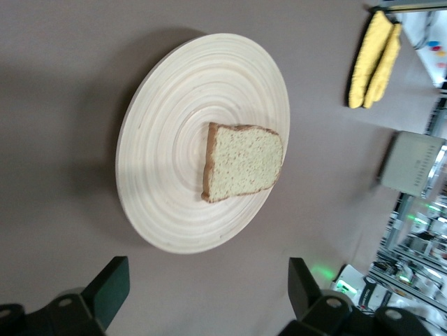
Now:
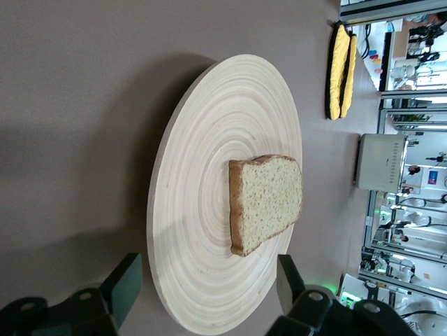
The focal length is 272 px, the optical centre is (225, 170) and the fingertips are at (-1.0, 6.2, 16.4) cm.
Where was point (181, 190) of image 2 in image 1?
[155, 135]
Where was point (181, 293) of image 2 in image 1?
[143, 212]
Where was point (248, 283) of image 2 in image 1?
[213, 226]
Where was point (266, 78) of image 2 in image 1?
[253, 57]
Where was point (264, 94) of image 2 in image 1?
[252, 71]
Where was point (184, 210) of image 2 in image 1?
[156, 151]
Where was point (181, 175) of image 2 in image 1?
[156, 123]
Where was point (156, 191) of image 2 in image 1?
[126, 128]
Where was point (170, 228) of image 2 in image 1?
[139, 162]
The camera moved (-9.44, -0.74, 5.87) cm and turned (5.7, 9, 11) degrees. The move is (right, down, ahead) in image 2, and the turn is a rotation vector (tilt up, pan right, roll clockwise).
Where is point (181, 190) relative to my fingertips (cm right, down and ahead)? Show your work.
Match in image 1: (155, 135)
Lens distortion: small
Without the rotation = (155, 135) rotated by (-5.7, -9, -11) degrees = (105, 180)
Disparity in x = 105 - 181 = -76 px
Pixels from centre = 105 - 225 = -120 px
Depth = (focal length * move right - pixels from centre * move ahead) / disparity = (272 * (-9.44) - (-120) * 5.87) / (-76) = (-2567.68 - (-704.4)) / (-76) = -1863.28 / (-76) = 24.5 cm
Right of the camera = (x - centre x) * depth / focal length = (181 - 225) * 24.5 / 272 = -4.0 cm
Down from the camera = (y - centre y) * depth / focal length = (190 - 170) * 24.5 / 272 = 1.8 cm
Offset = (right, down, depth) - fingertips = (-4.0, 1.8, 24.5) - (-1.0, 6.2, 16.4) = (-3.0, -4.4, 8.1) cm
Would the fingertips close on that exact spot? no
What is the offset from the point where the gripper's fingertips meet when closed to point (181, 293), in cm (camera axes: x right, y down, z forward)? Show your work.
Match in image 1: (143, 212)
Lens distortion: small
Without the rotation = (143, 212) rotated by (-5.7, -9, -11) degrees = (105, 264)
Disparity in x = 105 - 181 = -76 px
Pixels from centre = 105 - 225 = -120 px
Depth = (focal length * move right - pixels from centre * move ahead) / disparity = (272 * (-9.44) - (-120) * 5.87) / (-76) = (-2567.68 - (-704.4)) / (-76) = -1863.28 / (-76) = 24.5 cm
Right of the camera = (x - centre x) * depth / focal length = (181 - 225) * 24.5 / 272 = -4.0 cm
Down from the camera = (y - centre y) * depth / focal length = (293 - 170) * 24.5 / 272 = 11.1 cm
Offset = (right, down, depth) - fingertips = (-4.0, 11.1, 24.5) - (-1.0, 6.2, 16.4) = (-3.0, 4.9, 8.1) cm
Would the fingertips close on that exact spot? no
